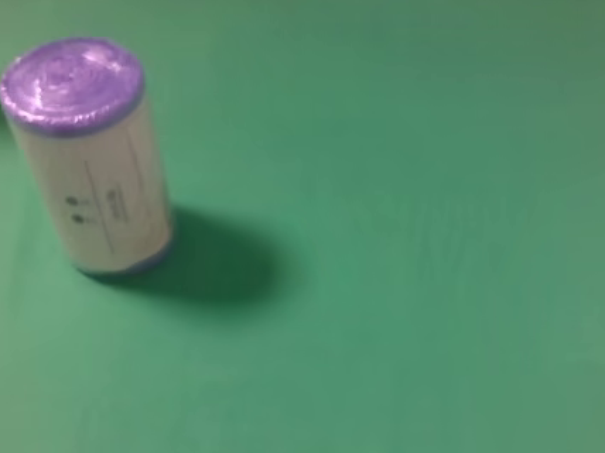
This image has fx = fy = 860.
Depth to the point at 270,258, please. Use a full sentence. The depth of the point at 270,258 is 47.9 cm.
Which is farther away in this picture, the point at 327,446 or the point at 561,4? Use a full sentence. Comparing the point at 327,446 with the point at 561,4, the object at greater depth is the point at 561,4.
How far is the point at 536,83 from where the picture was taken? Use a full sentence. The range from the camera to the point at 536,83 is 57.9 cm.
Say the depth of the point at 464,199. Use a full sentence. Seen from the camera, the point at 464,199 lies at a depth of 50.9 cm.
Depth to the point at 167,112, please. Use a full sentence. Relative to the camera, the point at 167,112 sits at a depth of 56.0 cm.
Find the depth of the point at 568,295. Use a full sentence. The camera depth at the point at 568,295 is 46.2 cm.
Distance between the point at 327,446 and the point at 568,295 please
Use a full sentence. From the point at 327,446 to the point at 568,295 it is 15.9 cm.
